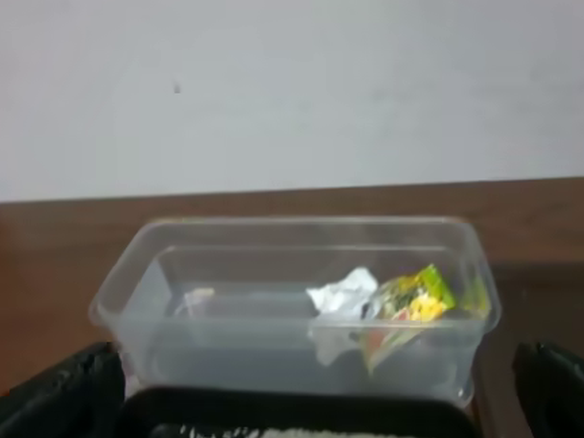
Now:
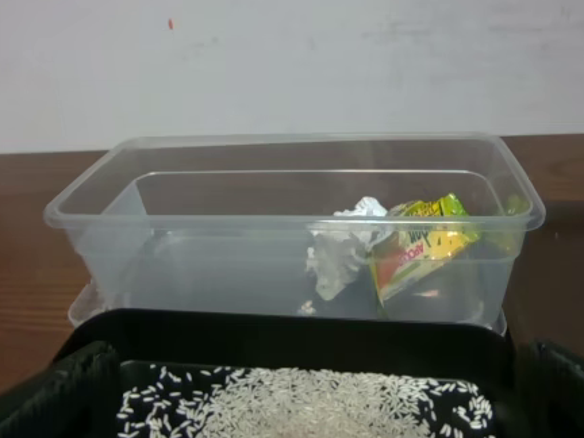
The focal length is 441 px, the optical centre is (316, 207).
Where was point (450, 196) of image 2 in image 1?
[430, 267]
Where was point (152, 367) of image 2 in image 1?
[182, 431]
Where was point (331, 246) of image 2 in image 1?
[328, 330]
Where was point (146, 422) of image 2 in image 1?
out of view
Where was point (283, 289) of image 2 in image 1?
[289, 364]
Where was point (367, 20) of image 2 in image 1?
[357, 86]
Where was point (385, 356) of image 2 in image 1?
[374, 421]
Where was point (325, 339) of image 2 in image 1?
[324, 409]
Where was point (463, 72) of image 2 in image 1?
[444, 129]
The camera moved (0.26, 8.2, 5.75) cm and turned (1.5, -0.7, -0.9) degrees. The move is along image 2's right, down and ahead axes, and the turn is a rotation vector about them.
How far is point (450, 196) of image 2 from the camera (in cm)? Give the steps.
Same point in image 1: (430, 267)
Lens distortion: small
Without the rotation = (430, 267) rotated by (-1.5, 0.7, 0.9) degrees = (435, 281)
Shift in y = 281 - 196 = 85 px
Pixels from centre = 281 - 207 = 74 px
Depth = (focal length * move down - pixels from centre * move ahead) / shift = (441 * 8.2 - 74 * 5.75) / 85 = (3616.2 - 425.5) / 85 = 3190.7 / 85 = 37.5 cm
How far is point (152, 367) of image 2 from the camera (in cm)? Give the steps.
Same point in image 1: (182, 431)
Lens distortion: small
Without the rotation = (182, 431) rotated by (-1.5, 0.7, 0.9) degrees = (182, 443)
Shift in y = 443 - 367 = 76 px
Pixels from centre = 443 - 207 = 236 px
Depth = (focal length * move down - pixels from centre * move ahead) / shift = (441 * 8.2 - 236 * 5.75) / 76 = (3616.2 - 1357) / 76 = 2259.2 / 76 = 29.7 cm
